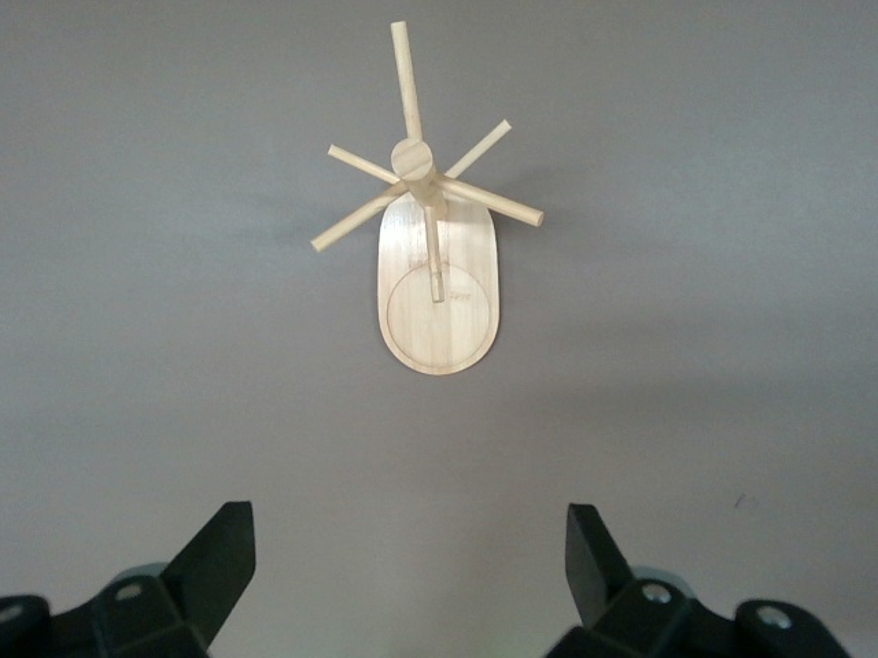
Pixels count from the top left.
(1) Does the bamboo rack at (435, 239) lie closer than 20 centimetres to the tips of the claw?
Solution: No
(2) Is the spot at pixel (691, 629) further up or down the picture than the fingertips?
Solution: Down
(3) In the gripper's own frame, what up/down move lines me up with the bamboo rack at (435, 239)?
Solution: Up 11.8 centimetres
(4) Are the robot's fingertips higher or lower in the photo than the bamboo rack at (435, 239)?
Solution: Lower
